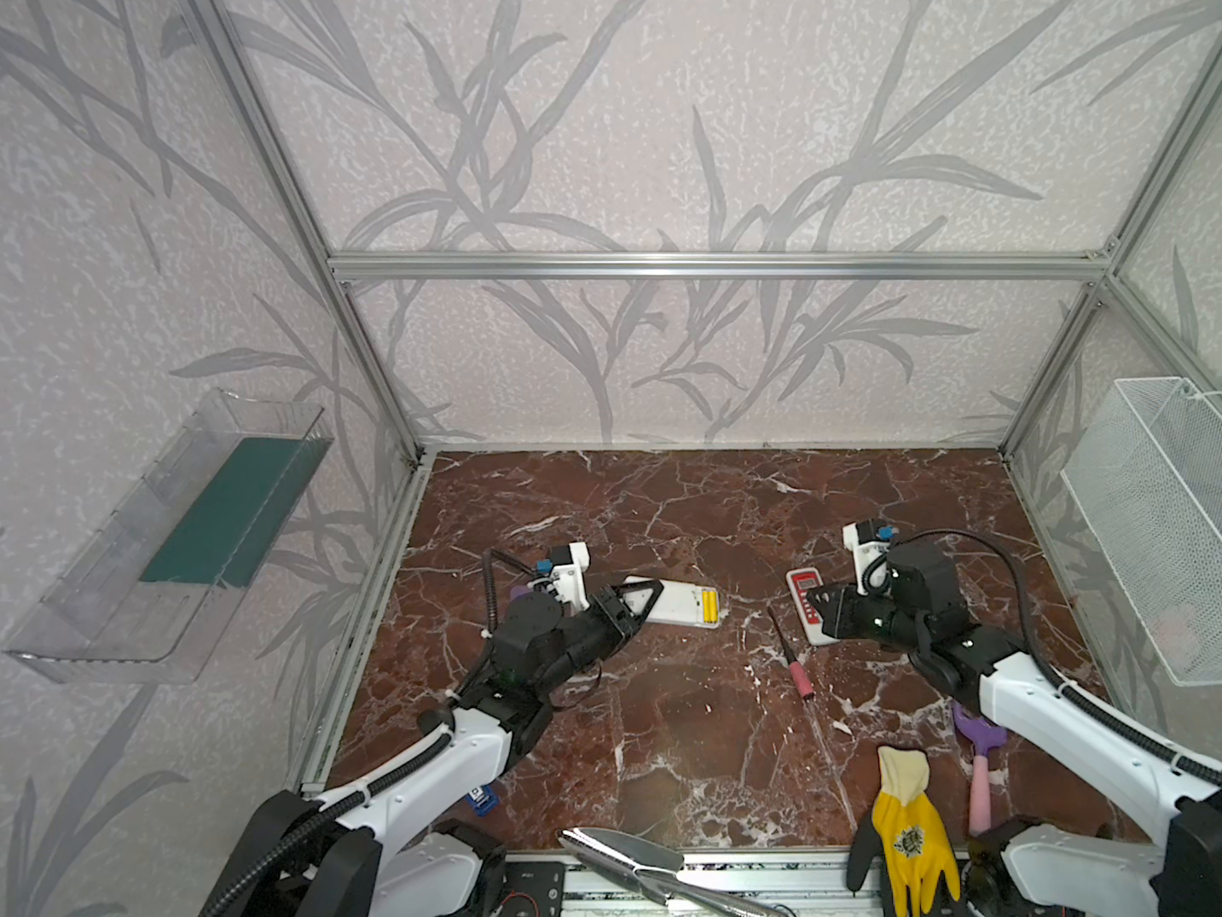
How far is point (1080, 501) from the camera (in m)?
0.90
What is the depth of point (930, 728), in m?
0.90
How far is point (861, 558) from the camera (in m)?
0.78
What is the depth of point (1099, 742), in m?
0.49
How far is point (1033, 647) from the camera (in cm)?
58.8
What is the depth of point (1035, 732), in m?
0.55
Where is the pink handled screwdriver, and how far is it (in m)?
(798, 670), 0.935 m
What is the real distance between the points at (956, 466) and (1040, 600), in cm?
30.8
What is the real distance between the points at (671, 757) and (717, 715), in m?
0.09
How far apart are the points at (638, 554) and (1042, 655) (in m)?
0.66
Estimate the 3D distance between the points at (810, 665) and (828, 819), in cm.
21.6
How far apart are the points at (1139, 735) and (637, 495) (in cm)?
84.7
